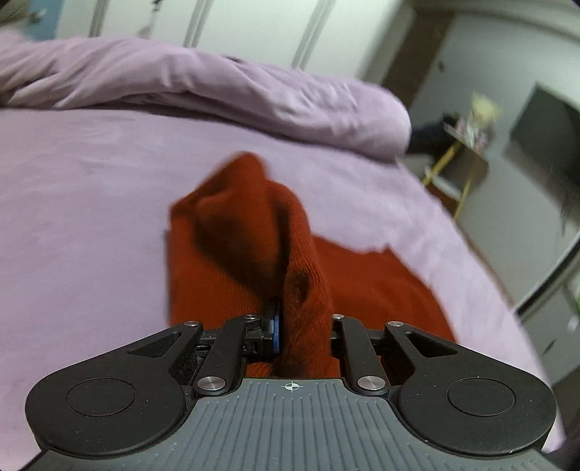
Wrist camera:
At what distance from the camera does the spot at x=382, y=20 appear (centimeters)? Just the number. 143.3
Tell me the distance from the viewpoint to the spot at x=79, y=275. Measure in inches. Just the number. 8.3
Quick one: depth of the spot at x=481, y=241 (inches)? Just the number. 66.0
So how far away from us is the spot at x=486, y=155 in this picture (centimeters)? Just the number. 166.0
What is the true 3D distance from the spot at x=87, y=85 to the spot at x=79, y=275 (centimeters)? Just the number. 56.6
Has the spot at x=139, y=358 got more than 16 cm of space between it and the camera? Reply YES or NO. NO
